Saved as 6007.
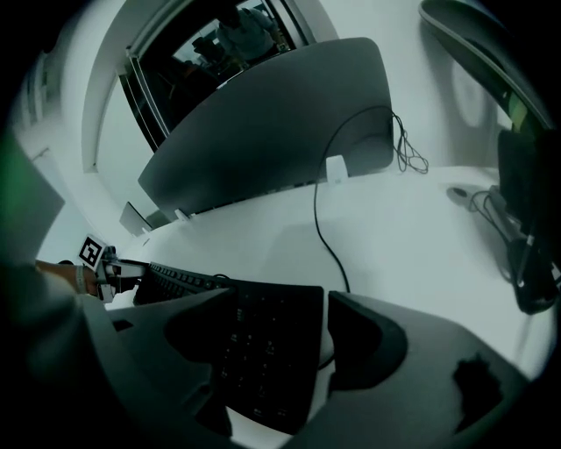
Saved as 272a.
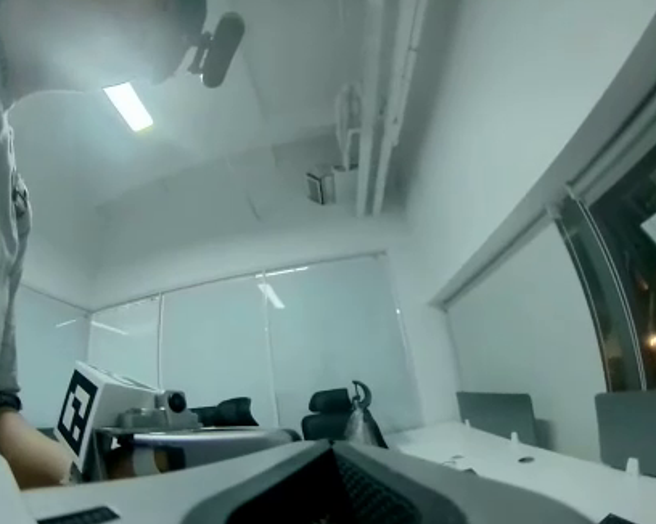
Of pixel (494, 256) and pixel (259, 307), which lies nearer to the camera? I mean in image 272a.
pixel (494, 256)
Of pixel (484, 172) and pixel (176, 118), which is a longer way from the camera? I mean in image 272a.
pixel (176, 118)
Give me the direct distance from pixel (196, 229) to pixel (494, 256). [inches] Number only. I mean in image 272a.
109
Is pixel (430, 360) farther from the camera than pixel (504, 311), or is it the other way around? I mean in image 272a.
pixel (430, 360)
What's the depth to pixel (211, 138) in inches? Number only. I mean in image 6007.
9
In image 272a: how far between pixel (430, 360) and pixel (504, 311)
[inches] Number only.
34
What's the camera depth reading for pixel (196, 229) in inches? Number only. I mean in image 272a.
102
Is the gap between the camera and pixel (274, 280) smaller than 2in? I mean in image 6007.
no
